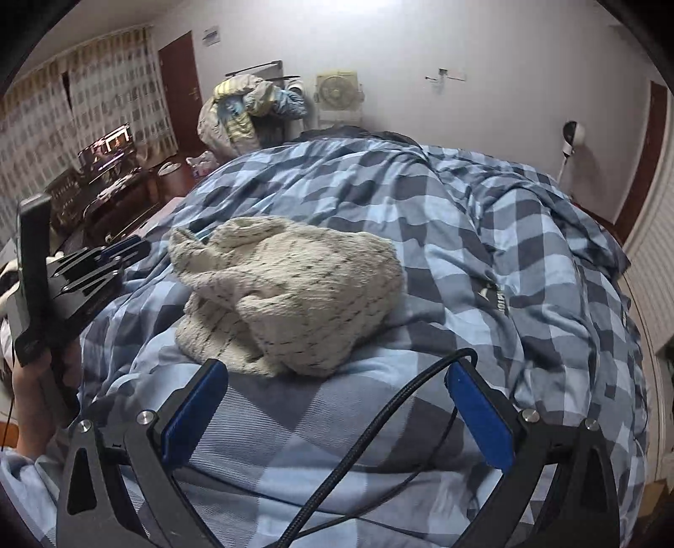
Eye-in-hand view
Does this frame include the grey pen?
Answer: no
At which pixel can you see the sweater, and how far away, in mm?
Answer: <295, 287>, 164 mm
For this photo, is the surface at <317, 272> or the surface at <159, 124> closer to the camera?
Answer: It's the surface at <317, 272>.
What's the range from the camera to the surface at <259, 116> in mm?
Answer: It's 1536 mm away.
